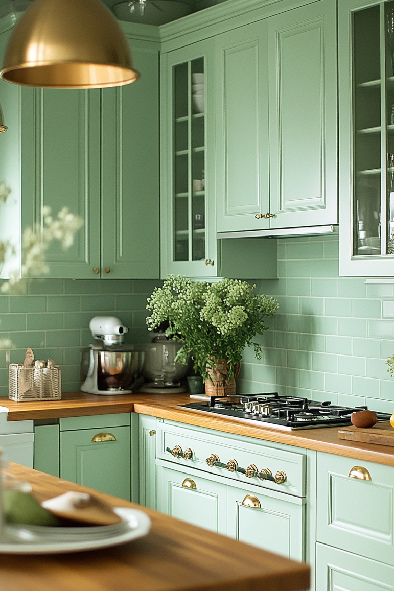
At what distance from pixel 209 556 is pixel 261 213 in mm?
2369

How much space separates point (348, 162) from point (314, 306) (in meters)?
0.84

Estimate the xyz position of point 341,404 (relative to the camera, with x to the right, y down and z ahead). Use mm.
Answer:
(636, 479, 3645)

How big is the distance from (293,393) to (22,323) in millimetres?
1432

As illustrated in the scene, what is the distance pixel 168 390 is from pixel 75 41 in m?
2.95

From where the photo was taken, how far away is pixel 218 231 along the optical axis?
152 inches

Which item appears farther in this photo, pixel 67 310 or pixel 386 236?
pixel 67 310

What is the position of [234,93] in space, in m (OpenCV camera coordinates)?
(0.17, -0.92, 3.78)

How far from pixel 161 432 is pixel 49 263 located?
3.24ft

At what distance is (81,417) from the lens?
3.77 metres

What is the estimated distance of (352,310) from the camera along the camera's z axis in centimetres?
358

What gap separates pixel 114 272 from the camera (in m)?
4.20

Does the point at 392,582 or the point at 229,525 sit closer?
the point at 392,582

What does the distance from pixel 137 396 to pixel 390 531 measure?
1808mm

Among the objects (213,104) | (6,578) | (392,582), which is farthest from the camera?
(213,104)

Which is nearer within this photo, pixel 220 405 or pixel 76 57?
pixel 76 57

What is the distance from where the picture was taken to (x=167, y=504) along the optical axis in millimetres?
3705

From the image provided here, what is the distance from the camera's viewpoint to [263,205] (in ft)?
11.8

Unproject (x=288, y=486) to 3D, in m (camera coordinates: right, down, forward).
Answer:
(0.33, 0.69, 3.00)

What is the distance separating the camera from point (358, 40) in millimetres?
3168

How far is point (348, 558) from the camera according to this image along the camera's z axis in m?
2.76

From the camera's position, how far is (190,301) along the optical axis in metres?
3.84

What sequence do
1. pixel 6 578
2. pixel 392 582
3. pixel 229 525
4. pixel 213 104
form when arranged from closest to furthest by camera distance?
pixel 6 578
pixel 392 582
pixel 229 525
pixel 213 104
